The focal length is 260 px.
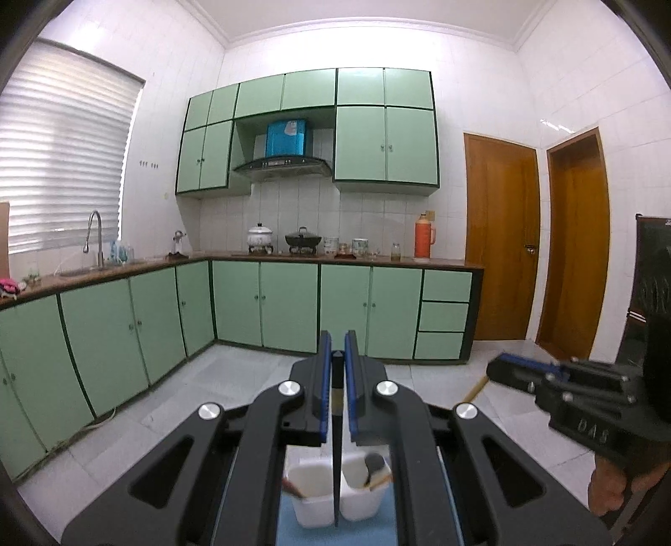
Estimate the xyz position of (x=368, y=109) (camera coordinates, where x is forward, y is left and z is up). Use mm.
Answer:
(1670, -243, 1266)

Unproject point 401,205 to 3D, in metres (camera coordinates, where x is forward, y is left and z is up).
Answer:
(2.200, -0.576, 0.621)

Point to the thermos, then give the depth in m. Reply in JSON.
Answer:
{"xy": [424, 235], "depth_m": 1.752}

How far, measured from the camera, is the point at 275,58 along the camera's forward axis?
2.09m

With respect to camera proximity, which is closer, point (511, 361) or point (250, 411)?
point (250, 411)

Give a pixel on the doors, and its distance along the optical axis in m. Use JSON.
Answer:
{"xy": [500, 240], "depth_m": 2.091}

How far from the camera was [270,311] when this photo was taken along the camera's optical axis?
194.0cm

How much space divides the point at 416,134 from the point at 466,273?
3.567ft

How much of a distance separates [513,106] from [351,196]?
212.0 centimetres

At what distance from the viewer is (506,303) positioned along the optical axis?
217.3 centimetres

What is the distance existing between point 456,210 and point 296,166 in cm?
145.6

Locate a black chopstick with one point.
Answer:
(336,471)

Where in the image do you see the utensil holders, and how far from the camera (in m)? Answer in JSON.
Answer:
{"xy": [327, 497], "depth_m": 0.258}

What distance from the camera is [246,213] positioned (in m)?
2.42

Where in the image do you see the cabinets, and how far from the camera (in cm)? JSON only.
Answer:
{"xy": [289, 303], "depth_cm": 190.3}

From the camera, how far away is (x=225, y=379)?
5.018 feet

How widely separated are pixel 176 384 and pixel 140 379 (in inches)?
11.44

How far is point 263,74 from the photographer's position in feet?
7.06

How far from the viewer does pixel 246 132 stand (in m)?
2.09

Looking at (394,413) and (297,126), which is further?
(297,126)

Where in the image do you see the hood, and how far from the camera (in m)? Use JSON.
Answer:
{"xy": [288, 136], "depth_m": 1.945}

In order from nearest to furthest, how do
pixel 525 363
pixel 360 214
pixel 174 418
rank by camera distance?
pixel 525 363 → pixel 174 418 → pixel 360 214

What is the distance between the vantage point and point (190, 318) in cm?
170.0
